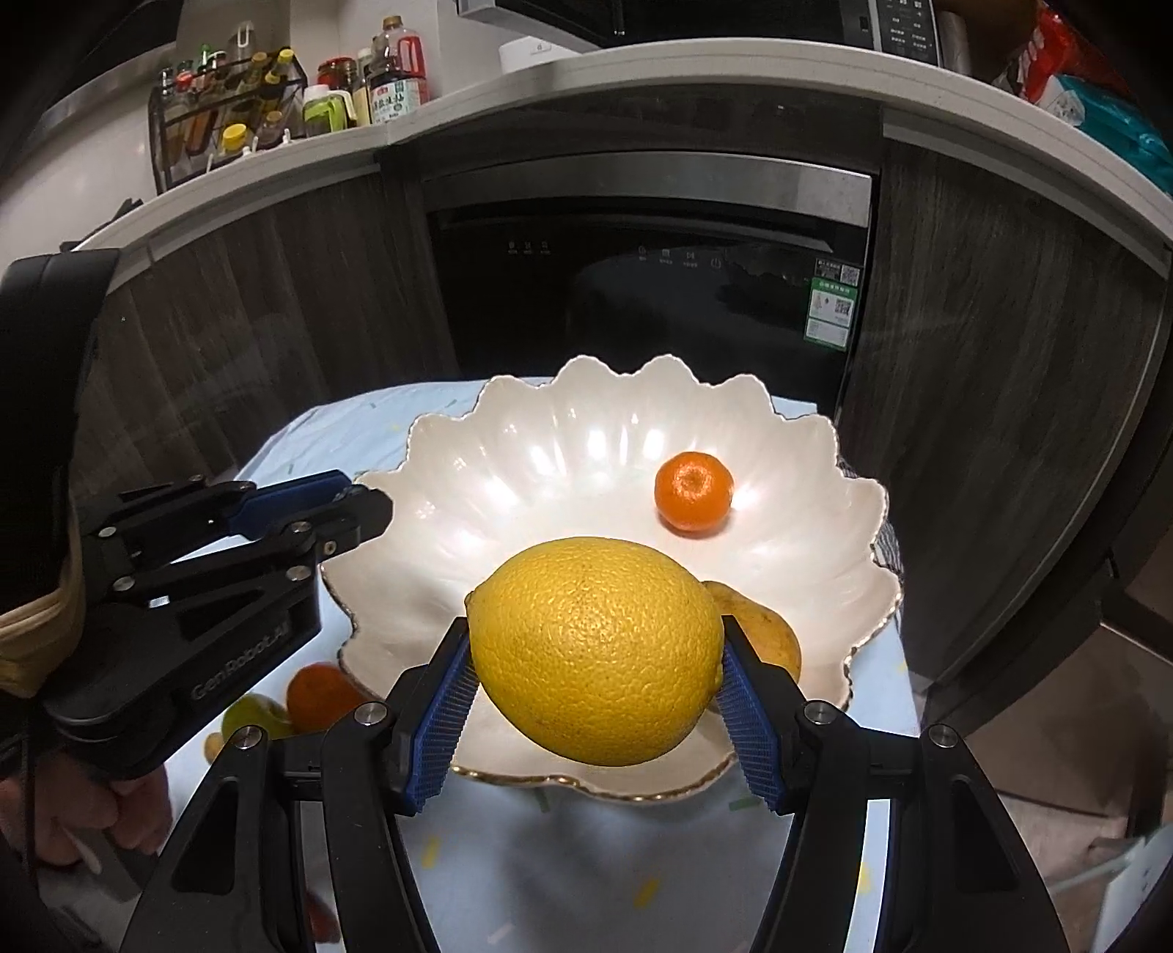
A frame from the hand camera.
- To increase the gap between the mandarin at x=693, y=491 and the green fruit at x=253, y=715 by moving only the mandarin at x=693, y=491, do I sweep it left or right in the image?
- Right
- Should the camera swing left or right to carry the green fruit at x=253, y=715 away from the centre of the view?
- Right
- Suppose a haze effect is added that grows stronger toward the top of the picture; which of the brownish mango or the mandarin at x=693, y=491 looks hazier?
- The mandarin
- If the items were numbered upward starting from the bottom of the picture, which of the brownish mango or the mandarin at x=693, y=491 gets the larger number?
- The mandarin
